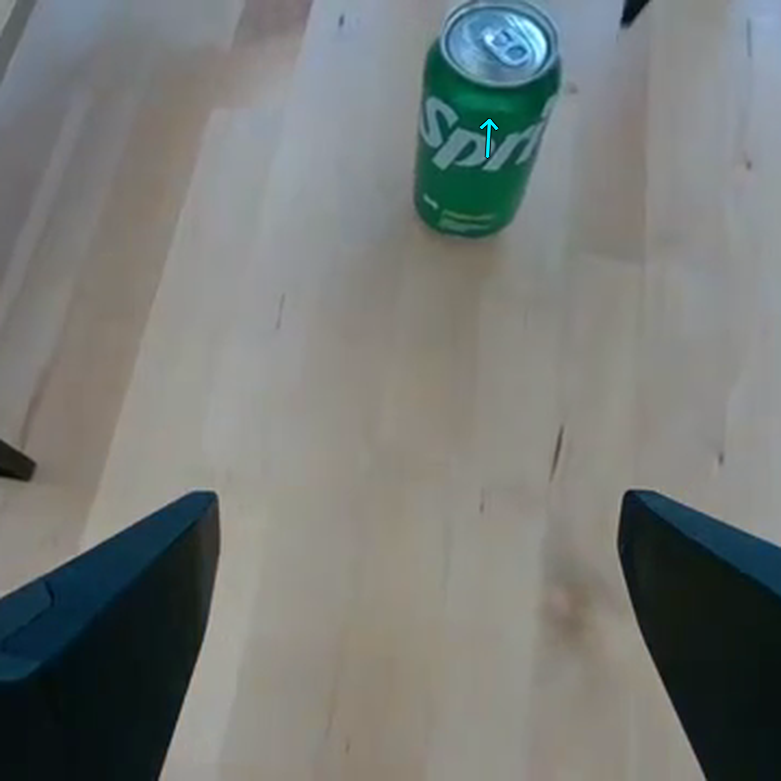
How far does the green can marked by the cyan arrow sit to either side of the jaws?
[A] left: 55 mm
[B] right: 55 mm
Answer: B
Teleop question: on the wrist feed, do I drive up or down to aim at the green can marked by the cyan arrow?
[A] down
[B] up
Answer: B
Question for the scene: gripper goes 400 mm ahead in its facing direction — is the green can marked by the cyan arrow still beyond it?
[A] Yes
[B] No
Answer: B
